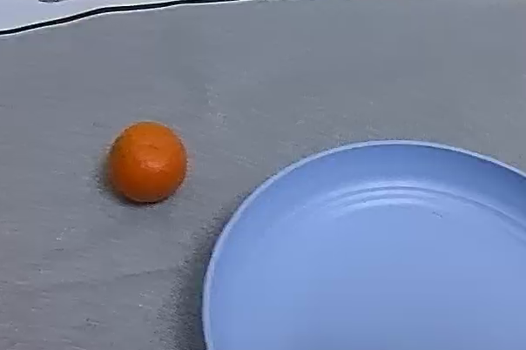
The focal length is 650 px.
breadth of the round orange located at x=147, y=163:
1.6 inches.
depth to the blue plate located at x=374, y=265:
12.1 inches.
